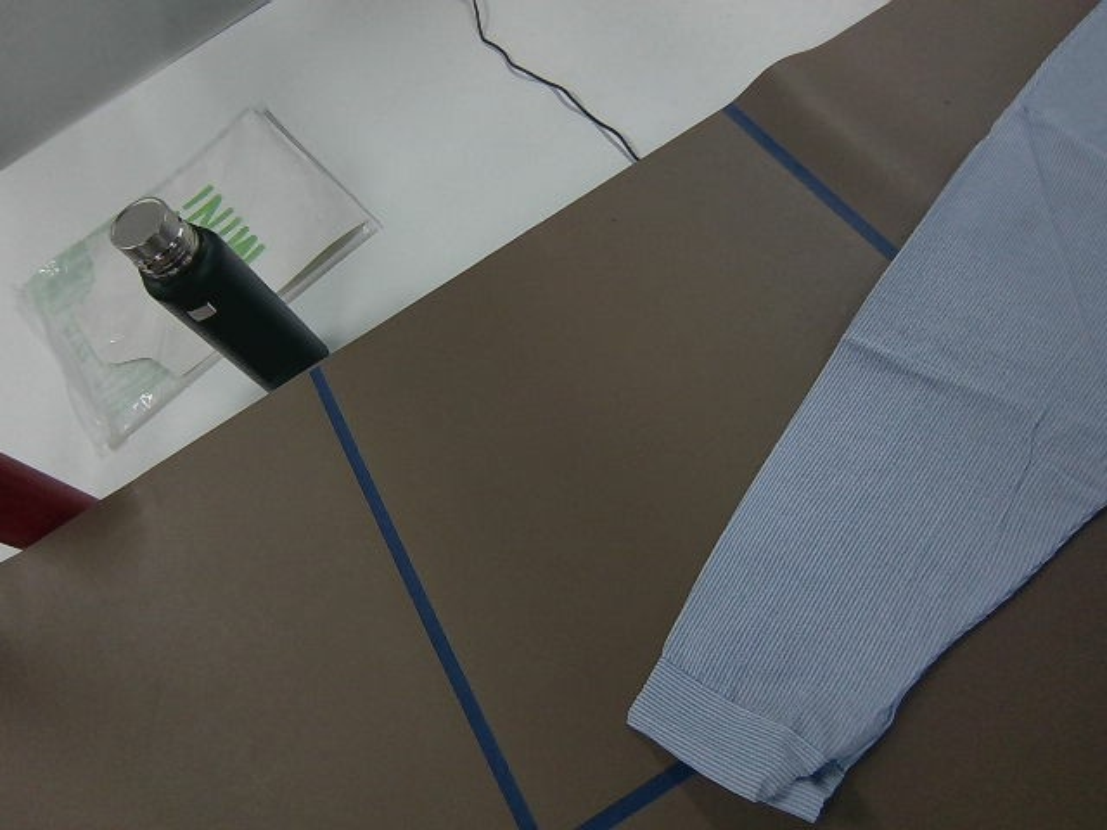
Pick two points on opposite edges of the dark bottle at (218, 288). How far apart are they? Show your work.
True span ≈ 7.0 cm
Opposite edges: (184, 323), (244, 263)
Span in pixels = √((244 - 184)² + (323 - 263)²) = 85 px
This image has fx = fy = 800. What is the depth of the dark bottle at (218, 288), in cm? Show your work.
Distance from the camera = focal length · true span / span in pixels = 800 · 7.0 / 85 = 65.9 cm
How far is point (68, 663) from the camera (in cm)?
58.7
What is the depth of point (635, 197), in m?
0.64
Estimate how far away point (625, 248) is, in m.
0.62
